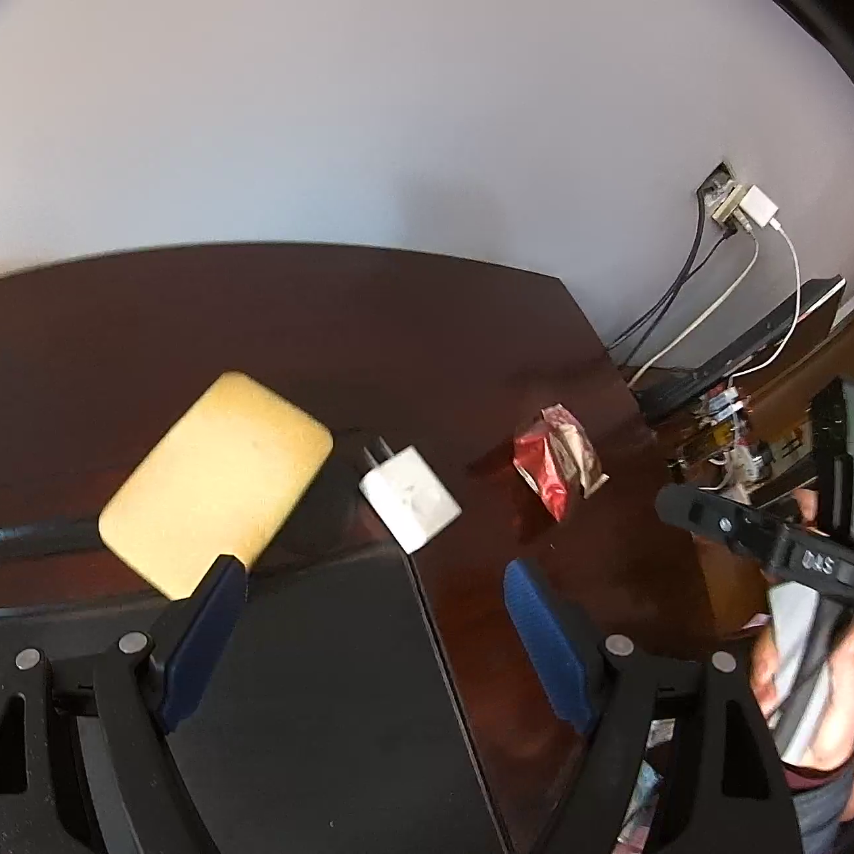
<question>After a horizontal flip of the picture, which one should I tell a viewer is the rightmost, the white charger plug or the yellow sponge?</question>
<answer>the yellow sponge</answer>
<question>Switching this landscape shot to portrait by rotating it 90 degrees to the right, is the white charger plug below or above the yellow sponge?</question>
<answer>below</answer>
